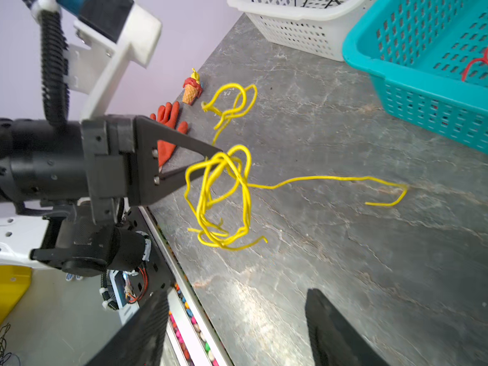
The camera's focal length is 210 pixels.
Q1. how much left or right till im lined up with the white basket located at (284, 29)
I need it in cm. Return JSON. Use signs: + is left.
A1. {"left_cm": -8.2}

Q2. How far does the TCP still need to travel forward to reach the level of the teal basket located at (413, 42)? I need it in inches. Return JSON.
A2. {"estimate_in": 8.8}

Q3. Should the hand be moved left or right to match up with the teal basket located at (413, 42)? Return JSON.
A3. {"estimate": "right"}

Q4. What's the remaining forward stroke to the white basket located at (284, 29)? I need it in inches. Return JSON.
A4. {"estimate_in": 13.7}

